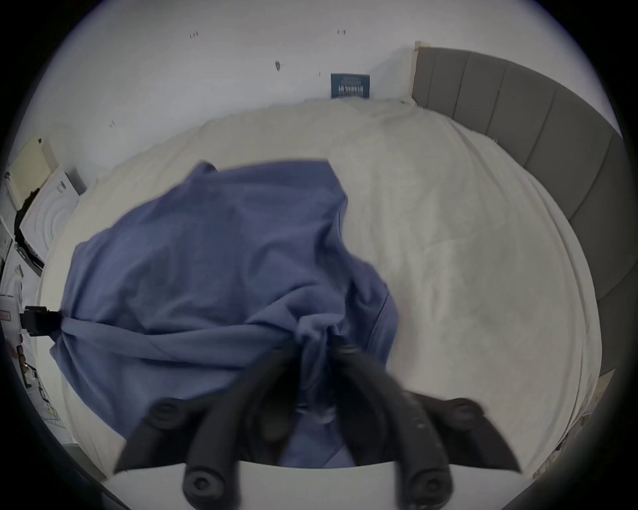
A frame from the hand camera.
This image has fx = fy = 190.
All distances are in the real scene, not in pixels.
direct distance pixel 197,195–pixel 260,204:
9 cm
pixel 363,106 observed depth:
47 cm
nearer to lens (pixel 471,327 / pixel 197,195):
pixel 471,327
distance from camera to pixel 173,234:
17 cm
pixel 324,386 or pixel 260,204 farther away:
pixel 260,204
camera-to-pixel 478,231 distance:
17 cm
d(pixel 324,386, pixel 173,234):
21 cm
